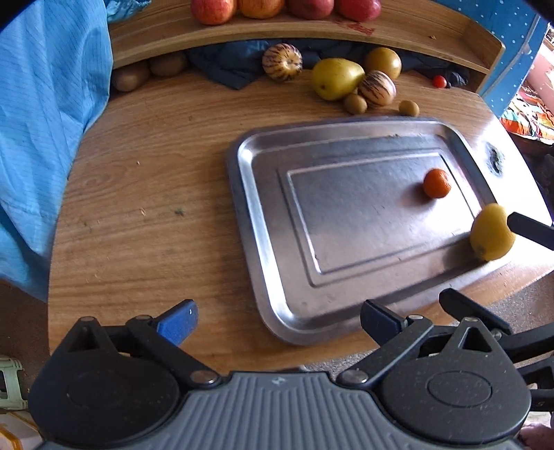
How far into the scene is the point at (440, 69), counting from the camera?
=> 12.1 in
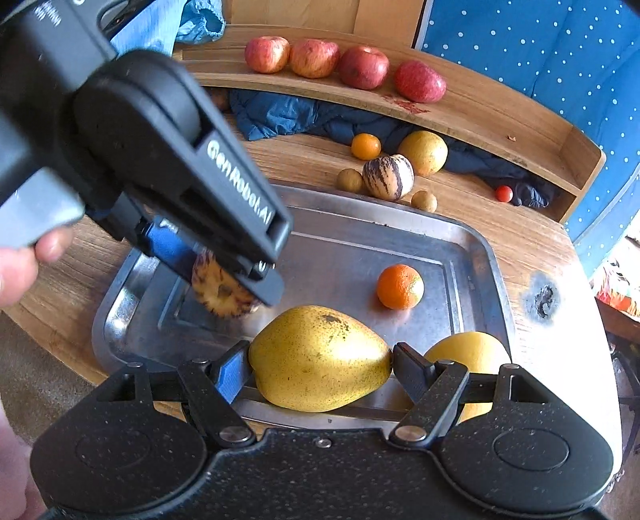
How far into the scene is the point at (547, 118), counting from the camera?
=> 12.6 in
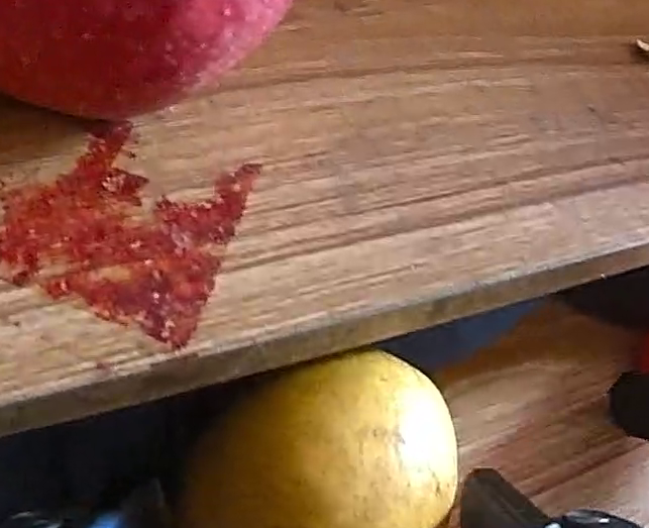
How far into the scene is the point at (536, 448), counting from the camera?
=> 7.5 in
